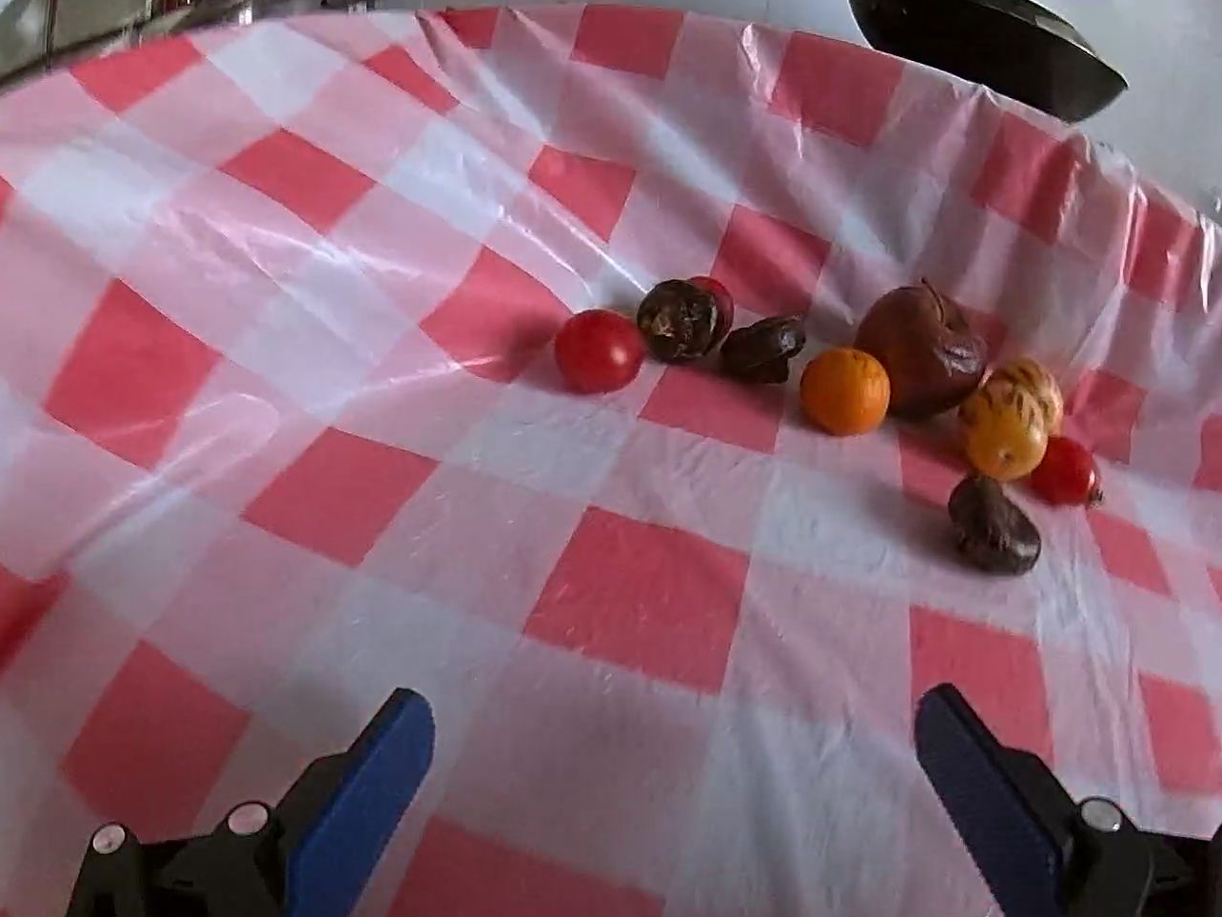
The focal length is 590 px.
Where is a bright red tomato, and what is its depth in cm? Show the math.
Location: (599, 351)
Edges: (556, 365), (642, 336)
Span in the image = √((642 − 556)² + (365 − 336)²) = 91 px
True span ≈ 3.7 cm
Depth = focal length × true span ÷ span in the image = 590 × 3.7 ÷ 91 = 24.0 cm
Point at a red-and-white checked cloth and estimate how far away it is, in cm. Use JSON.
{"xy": [641, 589], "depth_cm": 17.5}
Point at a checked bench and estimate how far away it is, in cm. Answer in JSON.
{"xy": [584, 589], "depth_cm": 17.0}
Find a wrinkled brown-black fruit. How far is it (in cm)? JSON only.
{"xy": [994, 528], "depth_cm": 19.0}
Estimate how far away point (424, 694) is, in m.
0.138
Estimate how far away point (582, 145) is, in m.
0.269
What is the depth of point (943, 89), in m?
0.202
